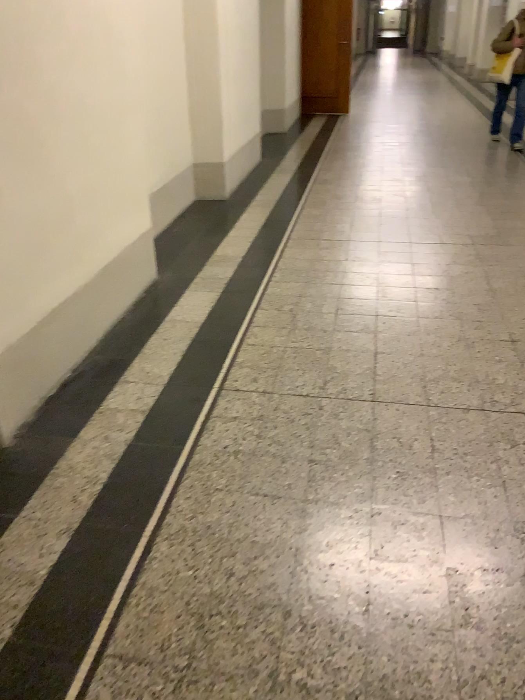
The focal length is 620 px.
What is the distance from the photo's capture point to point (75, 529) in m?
1.82

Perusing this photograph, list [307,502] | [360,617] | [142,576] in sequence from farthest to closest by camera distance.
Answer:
[307,502]
[142,576]
[360,617]

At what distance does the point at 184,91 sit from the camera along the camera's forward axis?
4.77 meters

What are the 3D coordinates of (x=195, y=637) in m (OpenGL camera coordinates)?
(-0.16, -0.68, -1.49)

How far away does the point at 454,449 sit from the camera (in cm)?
215

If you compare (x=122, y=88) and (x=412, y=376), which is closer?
(x=412, y=376)

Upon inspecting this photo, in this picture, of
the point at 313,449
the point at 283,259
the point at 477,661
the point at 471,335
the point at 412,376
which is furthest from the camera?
the point at 283,259

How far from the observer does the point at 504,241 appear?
414 centimetres

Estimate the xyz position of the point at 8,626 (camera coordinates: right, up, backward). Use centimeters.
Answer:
(-62, -67, -153)

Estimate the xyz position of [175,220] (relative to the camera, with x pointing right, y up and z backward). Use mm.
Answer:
(-674, 997, -4799)

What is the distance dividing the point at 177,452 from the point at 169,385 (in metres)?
0.46

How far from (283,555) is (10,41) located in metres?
1.84

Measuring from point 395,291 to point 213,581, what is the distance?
218 cm

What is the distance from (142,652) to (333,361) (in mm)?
1523

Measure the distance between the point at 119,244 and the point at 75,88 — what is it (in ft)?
2.73

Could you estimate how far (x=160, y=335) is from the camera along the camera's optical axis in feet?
9.67

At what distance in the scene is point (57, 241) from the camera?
248 centimetres

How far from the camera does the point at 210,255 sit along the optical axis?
13.1ft

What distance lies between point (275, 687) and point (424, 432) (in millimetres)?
1118

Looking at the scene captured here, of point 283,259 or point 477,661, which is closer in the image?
point 477,661

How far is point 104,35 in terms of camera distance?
8.92ft

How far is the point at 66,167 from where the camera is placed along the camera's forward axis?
8.21 ft

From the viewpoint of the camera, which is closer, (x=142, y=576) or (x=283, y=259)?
(x=142, y=576)
